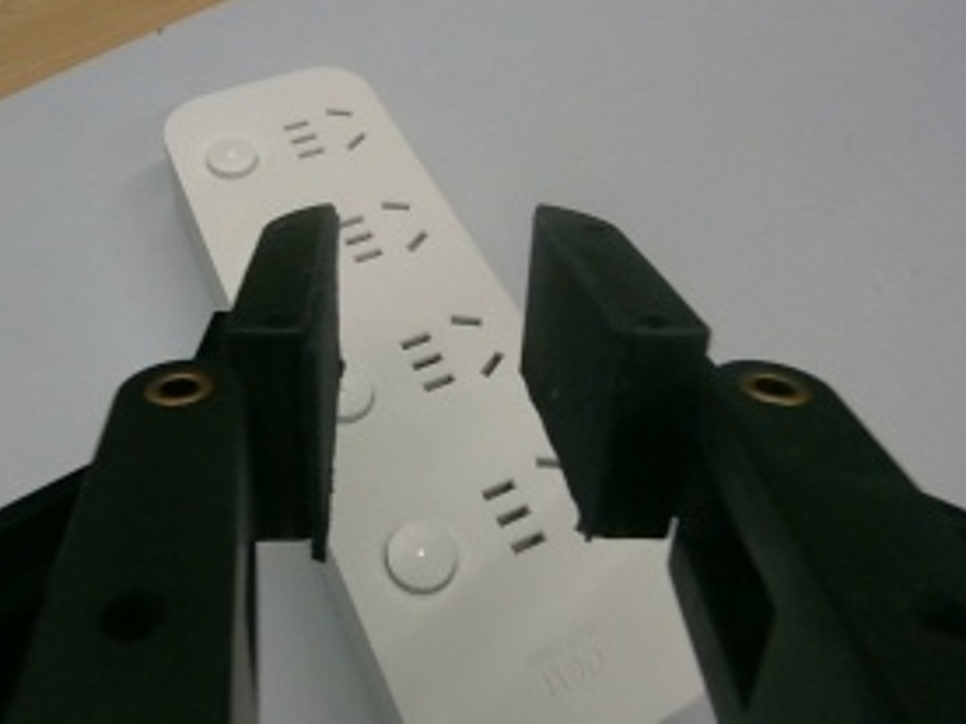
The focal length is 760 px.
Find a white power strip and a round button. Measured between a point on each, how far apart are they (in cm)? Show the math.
White power strip: at (519, 617), depth ≈ 15.2 cm
Round button: at (421, 543), depth ≈ 15.8 cm
Difference in the image plane ≈ 2.3 cm
Depth difference = 15.8 - 15.2 = 0.6 cm
Distance = √(difference in the image plane² + depth difference²) = √(2.3² + 0.6²) = 2.4 cm
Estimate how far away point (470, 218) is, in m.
0.257
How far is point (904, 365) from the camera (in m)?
0.226
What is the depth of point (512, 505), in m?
0.165
